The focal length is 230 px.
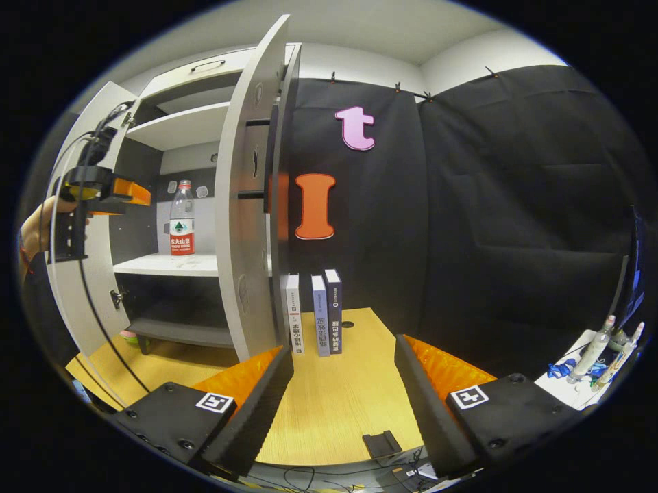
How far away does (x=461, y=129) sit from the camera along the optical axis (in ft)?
2.312

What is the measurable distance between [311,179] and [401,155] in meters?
0.433

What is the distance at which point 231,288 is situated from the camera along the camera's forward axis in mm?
178

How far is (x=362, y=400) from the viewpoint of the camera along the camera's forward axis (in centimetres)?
37.0

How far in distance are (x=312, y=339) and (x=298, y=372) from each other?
18.0 cm

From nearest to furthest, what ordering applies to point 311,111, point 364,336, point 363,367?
point 363,367, point 364,336, point 311,111

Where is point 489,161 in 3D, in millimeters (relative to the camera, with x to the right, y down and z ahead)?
(631, -392, 632)

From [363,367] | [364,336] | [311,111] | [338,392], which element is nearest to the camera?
[338,392]

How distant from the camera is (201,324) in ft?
1.601

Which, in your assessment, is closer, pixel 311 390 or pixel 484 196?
pixel 311 390

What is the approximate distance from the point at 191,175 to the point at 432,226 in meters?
0.998

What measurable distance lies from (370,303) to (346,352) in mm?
357

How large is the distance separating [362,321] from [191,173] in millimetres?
876

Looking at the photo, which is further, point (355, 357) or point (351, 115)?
point (351, 115)

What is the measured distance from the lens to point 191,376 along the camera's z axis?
40.1 centimetres

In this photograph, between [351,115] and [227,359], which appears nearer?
[227,359]

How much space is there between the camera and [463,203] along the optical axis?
760 mm

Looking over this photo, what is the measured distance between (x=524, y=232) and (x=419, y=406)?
82.6cm

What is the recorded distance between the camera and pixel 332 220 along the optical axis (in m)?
0.842

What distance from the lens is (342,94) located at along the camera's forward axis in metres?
0.801

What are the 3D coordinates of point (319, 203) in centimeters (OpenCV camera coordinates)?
(-3.6, -18.5, 81.5)

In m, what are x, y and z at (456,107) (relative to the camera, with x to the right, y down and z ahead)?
(0.586, -0.753, 0.688)

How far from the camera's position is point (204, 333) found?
0.445 metres
